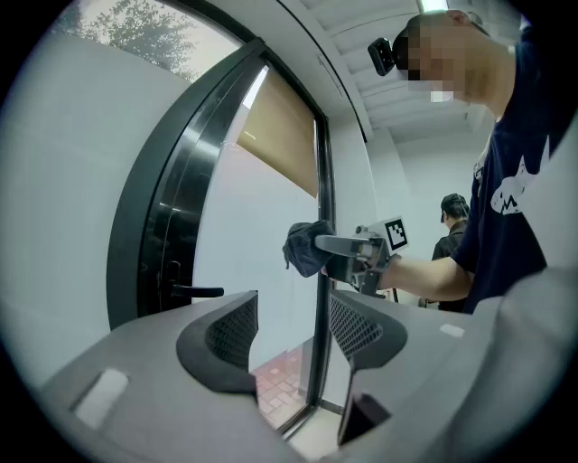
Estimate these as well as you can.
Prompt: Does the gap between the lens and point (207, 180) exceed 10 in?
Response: yes

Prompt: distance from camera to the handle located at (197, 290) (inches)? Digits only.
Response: 9.1

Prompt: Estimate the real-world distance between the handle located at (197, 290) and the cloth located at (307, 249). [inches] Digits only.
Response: 9.3

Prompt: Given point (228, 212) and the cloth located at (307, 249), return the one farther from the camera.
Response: point (228, 212)

